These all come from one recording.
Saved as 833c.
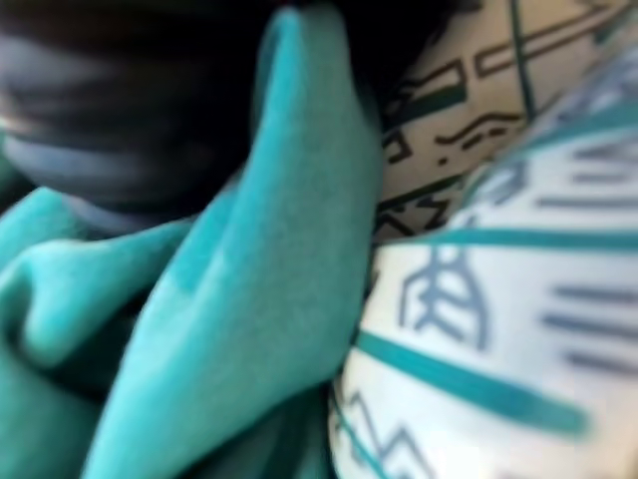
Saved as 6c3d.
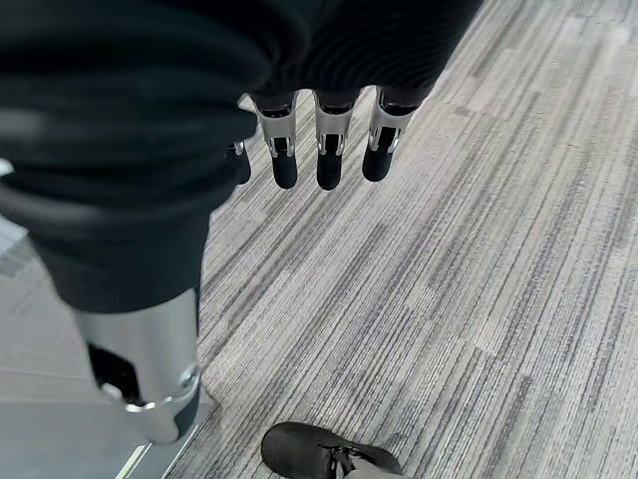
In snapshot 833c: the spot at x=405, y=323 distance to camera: 60 millimeters.
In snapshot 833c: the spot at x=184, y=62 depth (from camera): 67 millimeters.
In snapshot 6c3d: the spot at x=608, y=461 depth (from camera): 414 millimeters.
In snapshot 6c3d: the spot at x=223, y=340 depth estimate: 540 millimeters.
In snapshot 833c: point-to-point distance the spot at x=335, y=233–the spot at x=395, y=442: 45 millimeters.
